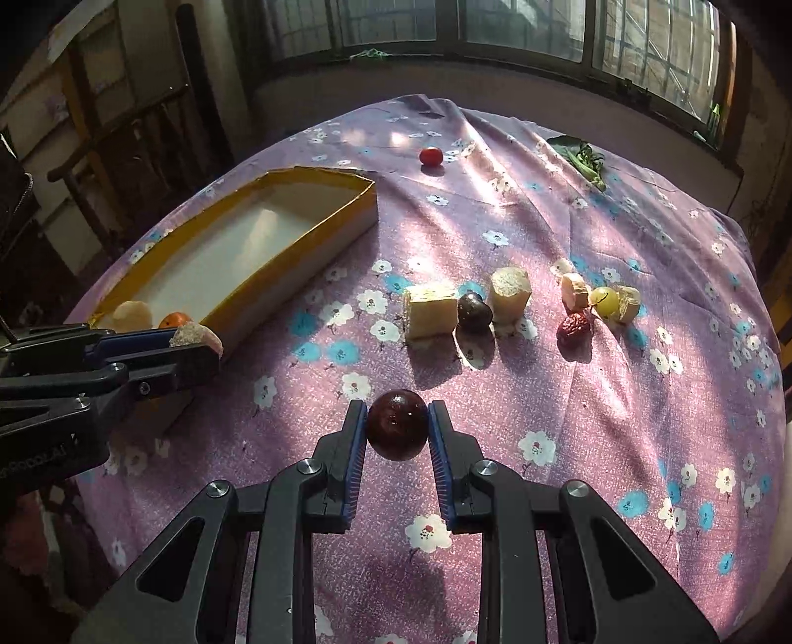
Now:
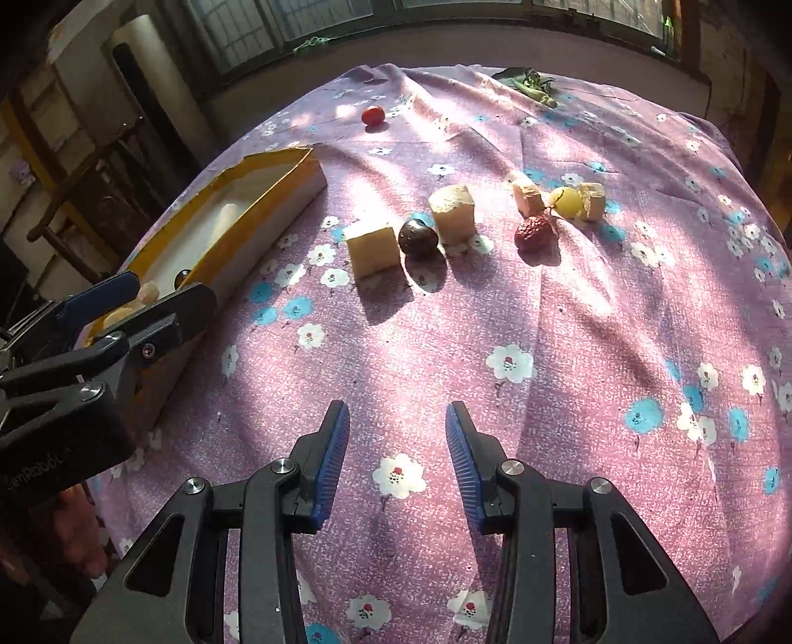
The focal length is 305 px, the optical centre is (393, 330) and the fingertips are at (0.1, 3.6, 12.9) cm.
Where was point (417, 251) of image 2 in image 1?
[471, 326]
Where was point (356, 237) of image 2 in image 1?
[421, 301]
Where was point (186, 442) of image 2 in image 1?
[200, 461]
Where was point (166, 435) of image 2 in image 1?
[176, 447]
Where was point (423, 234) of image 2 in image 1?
[481, 311]
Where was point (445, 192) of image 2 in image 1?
[507, 274]
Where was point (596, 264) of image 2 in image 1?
[622, 369]
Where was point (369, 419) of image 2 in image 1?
[408, 479]
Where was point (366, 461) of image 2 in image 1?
[400, 517]
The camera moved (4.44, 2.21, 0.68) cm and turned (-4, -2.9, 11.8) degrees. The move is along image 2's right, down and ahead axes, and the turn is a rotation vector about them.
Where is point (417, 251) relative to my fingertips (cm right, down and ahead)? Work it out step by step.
Match in image 1: (471, 326)
Lens distortion: small
With the camera's turn undone = (471, 326) rotated by (4, 2.9, -11.8) degrees = (483, 287)
Parallax in x = 483 - 417 = 66 px
Pixels from centre = 483 - 393 = 90 px
Depth = (focal length * move right - pixels from centre * move ahead) / parallax = (305 * 4.44 - 90 * 0.68) / 66 = (1354.2 - 61.2) / 66 = 1293 / 66 = 19.6 cm
Right of the camera ≈ 1.5 cm
Down from the camera ≈ -5.2 cm
Offset = (right, down, depth) - fingertips = (1.5, -5.2, 19.6) - (0.1, 3.6, 12.9) = (1.4, -8.8, 6.7) cm
Between the fingers? no
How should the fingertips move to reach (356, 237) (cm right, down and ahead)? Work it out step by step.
Match in image 1: (421, 301)
Lens distortion: small
With the camera's turn undone = (421, 301) rotated by (4, 2.9, -11.8) degrees = (428, 272)
Parallax in x = 428 - 356 = 72 px
Pixels from centre = 428 - 393 = 35 px
Depth = (focal length * move right - pixels from centre * move ahead) / parallax = (305 * 4.44 - 35 * 0.68) / 72 = (1354.2 - 23.8) / 72 = 1330.4 / 72 = 18.5 cm
Right of the camera ≈ -2.4 cm
Down from the camera ≈ -5.9 cm
Offset = (right, down, depth) - fingertips = (-2.4, -5.9, 18.5) - (0.1, 3.6, 12.9) = (-2.5, -9.5, 5.6) cm
Between the fingers? no
